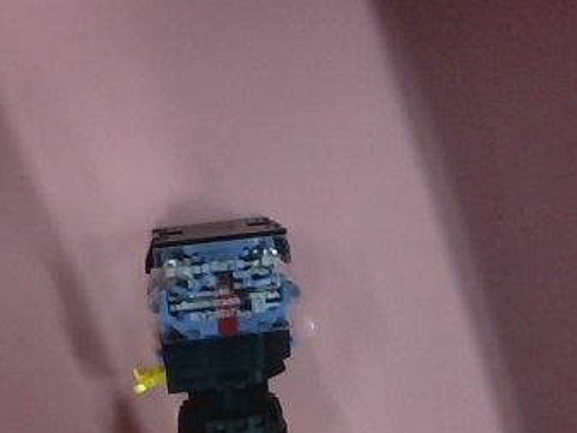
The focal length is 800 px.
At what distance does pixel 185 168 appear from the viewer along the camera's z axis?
0.679 ft

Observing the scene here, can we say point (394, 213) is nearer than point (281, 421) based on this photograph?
No

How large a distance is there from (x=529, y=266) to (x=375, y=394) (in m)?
0.056

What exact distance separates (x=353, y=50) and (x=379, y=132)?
0.022 meters

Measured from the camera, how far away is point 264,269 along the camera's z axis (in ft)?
0.610

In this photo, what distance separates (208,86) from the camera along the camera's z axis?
0.205 meters

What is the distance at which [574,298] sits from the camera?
23.7 cm

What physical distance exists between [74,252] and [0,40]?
0.183 feet

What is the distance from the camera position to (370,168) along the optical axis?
0.217 m

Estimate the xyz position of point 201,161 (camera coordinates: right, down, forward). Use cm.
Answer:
(-2.3, -1.4, 20.8)

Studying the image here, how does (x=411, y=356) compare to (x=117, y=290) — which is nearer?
(x=117, y=290)

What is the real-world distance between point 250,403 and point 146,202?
5.9cm

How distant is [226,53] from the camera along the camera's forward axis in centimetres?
20.5

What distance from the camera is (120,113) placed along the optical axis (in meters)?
0.201

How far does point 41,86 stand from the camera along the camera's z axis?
19.6 centimetres

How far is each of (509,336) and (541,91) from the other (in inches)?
2.67

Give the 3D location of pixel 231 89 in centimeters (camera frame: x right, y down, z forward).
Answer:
(-1.5, -3.2, 20.6)

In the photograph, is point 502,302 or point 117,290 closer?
point 117,290

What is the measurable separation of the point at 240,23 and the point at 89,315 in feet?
0.279

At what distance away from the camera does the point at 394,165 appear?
219 millimetres

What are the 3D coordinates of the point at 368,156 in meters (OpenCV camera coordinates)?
(0.021, -0.016, 0.217)
